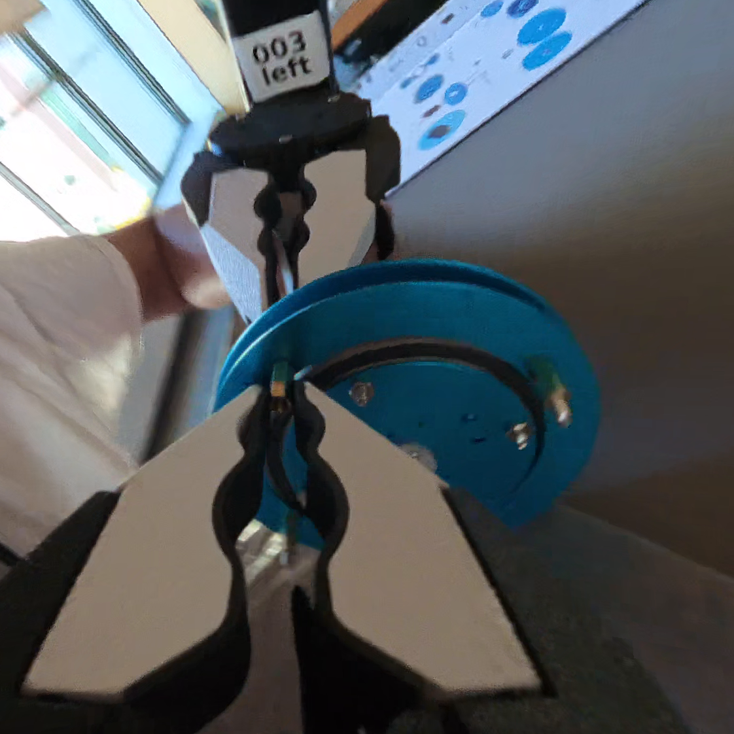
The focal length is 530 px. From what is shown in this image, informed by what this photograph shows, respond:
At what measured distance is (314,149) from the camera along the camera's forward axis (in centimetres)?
23.7

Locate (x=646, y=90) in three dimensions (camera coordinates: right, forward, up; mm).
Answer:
(143, 337, 144)

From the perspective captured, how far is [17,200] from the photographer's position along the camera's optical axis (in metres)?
2.491

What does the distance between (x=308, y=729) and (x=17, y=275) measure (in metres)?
0.366

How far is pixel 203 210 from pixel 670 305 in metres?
0.185

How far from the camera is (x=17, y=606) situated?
0.062 meters

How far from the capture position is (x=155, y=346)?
2.436 m

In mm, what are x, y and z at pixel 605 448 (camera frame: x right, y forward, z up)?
(83, 205, -32)

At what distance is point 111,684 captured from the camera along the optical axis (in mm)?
55

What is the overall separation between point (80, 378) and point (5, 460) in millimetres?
107

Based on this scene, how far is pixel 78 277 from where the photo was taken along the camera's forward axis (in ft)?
1.327

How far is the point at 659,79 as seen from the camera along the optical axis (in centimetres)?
33.6

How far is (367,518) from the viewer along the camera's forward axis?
0.087m

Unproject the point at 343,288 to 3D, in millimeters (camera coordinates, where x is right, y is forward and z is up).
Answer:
(-8, 146, 20)

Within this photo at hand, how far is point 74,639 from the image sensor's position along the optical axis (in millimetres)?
59
